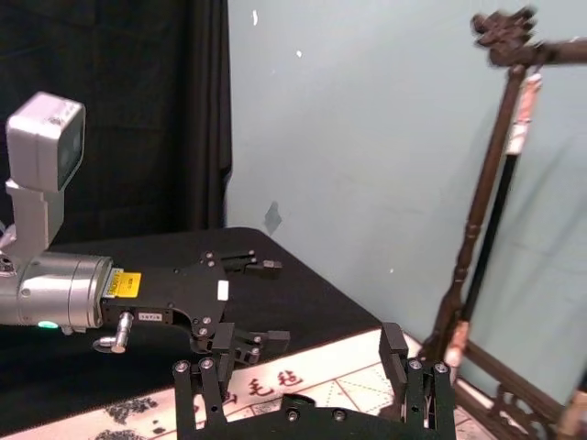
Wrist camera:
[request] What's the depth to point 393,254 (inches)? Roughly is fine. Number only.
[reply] 20
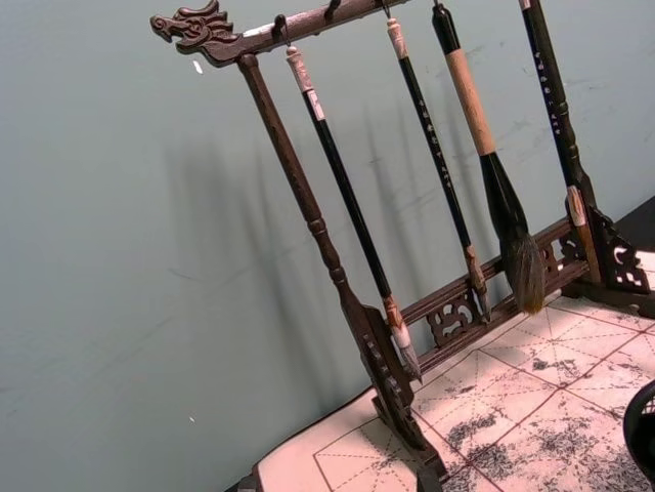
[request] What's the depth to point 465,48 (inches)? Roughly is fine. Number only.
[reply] 16
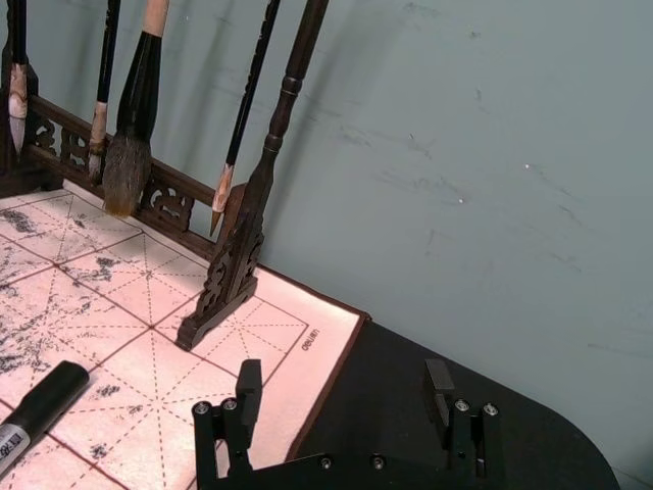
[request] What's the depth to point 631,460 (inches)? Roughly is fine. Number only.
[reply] 16
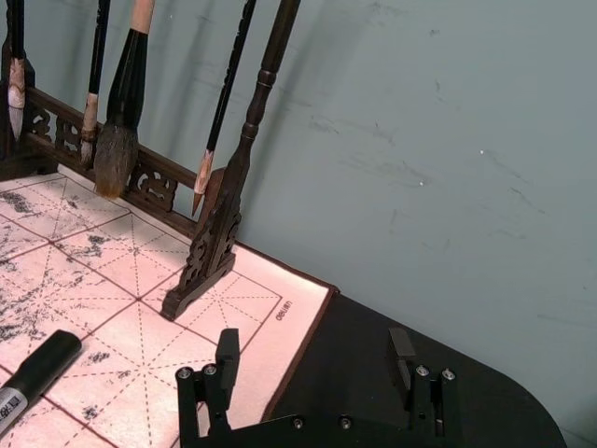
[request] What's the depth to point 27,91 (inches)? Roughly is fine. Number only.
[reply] 14
